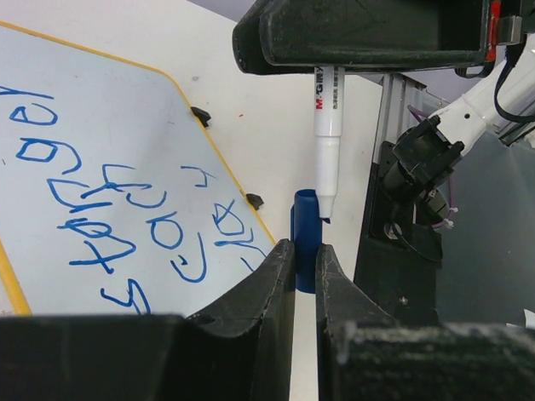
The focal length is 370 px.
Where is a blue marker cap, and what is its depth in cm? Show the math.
Location: (304, 210)
Edge pixels: (306, 190), (306, 292)
Size in the image = 292 − 190 = 102 px
Actual size ≈ 3.9 cm
Depth = focal length × actual size / size in the image = 370 × 3.9 / 102 = 14.1 cm
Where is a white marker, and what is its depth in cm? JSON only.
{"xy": [330, 74], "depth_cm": 11.7}
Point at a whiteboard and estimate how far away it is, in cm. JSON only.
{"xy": [123, 221], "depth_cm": 32.0}
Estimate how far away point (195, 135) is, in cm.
48.5
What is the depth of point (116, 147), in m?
0.367
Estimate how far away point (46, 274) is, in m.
0.247
